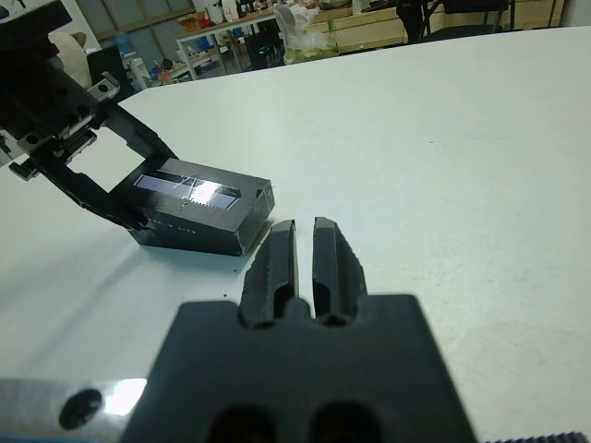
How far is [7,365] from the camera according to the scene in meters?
0.176

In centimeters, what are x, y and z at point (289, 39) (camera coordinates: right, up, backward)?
(-12.6, 159.7, -220.4)

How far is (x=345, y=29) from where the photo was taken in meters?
2.154

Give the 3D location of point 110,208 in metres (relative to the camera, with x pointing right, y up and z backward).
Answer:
(-0.143, 0.021, -0.201)

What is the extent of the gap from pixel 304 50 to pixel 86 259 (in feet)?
8.019

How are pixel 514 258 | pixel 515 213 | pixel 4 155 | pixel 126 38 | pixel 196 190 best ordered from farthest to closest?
1. pixel 126 38
2. pixel 4 155
3. pixel 196 190
4. pixel 515 213
5. pixel 514 258

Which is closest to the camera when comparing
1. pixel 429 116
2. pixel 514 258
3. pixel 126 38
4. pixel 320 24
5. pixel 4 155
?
pixel 514 258

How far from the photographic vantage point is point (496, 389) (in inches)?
4.39

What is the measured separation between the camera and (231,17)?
3109mm

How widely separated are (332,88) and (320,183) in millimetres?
277

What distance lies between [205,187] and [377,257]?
0.455ft

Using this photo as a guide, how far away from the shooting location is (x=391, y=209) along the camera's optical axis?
0.206 m

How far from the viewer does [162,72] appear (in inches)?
148.64

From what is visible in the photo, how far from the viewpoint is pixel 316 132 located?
13.32 inches

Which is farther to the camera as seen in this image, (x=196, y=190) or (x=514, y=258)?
(x=196, y=190)

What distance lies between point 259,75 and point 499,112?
21.06 inches

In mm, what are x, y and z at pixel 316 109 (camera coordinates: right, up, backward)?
(16, 184, -395)

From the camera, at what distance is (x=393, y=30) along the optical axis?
6.695ft

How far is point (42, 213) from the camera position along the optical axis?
34.2cm

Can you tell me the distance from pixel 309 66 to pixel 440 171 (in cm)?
48.7

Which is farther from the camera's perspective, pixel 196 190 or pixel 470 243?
pixel 196 190

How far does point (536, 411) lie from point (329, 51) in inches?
101.88
